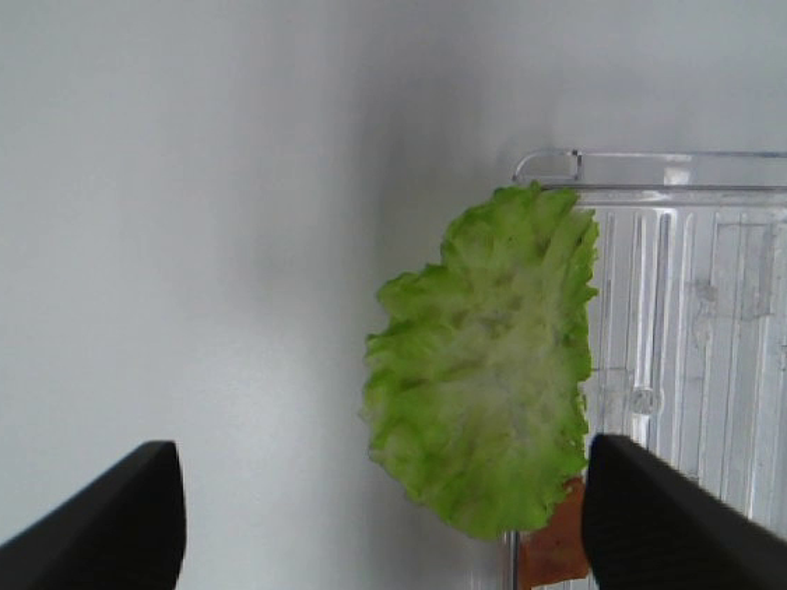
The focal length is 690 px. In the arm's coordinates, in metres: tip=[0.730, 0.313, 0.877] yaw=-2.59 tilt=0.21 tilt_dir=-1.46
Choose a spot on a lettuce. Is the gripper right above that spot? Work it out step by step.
Lettuce: pixel (478, 364)
Going straight down, the gripper lands at: (340, 319)
Error right in the picture: about 0.040 m
Error up in the picture: about -0.002 m
Picture right, in the arm's axes = (cos(yaw), sin(yaw)) = (cos(-2.59), sin(-2.59)) = (-0.852, -0.524)
Picture up, in the arm's axes = (-sin(yaw), cos(yaw)) = (0.524, -0.852)
Move = error right * picture right + error up * picture up = 0.040 * (-0.852, -0.524) + (-0.002) * (0.524, -0.852) = (-0.035, -0.019) m
Target = tip + move = (0.730, 0.313) + (-0.035, -0.019) = (0.695, 0.294) m
Distance to move = sqrt((-0.035)^2 + (-0.019)^2) = 0.040 m
Lined up (within 0.02 m)? 0.040 >= 0.02, so no
